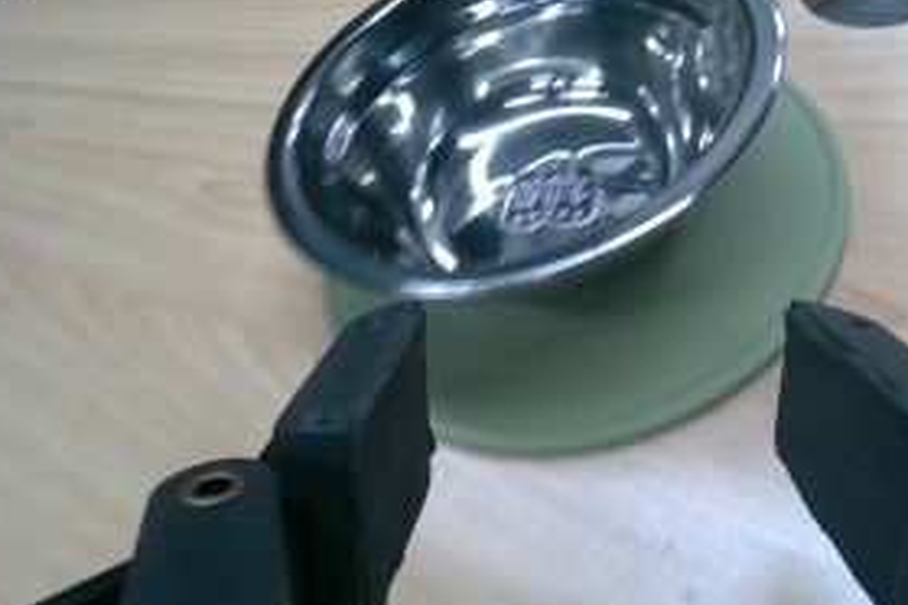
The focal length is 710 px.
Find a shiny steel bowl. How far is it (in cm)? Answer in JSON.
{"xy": [535, 99], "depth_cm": 23.0}
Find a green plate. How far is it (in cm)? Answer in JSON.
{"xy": [580, 369], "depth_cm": 18.3}
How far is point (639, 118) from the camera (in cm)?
21.9
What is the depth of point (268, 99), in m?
0.304
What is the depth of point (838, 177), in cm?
19.3
